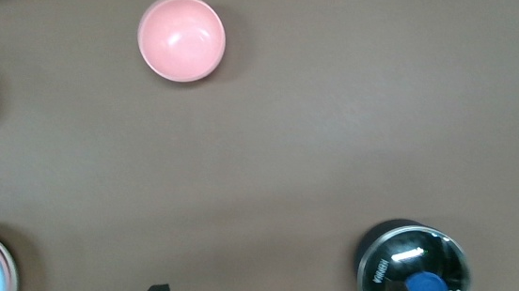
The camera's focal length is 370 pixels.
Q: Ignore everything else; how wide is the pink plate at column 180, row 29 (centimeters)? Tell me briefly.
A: The pink plate at column 180, row 29 is roughly 14.2 cm across.
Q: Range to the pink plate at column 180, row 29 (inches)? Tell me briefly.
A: From the lens, the pink plate at column 180, row 29 is about 24.2 in away.
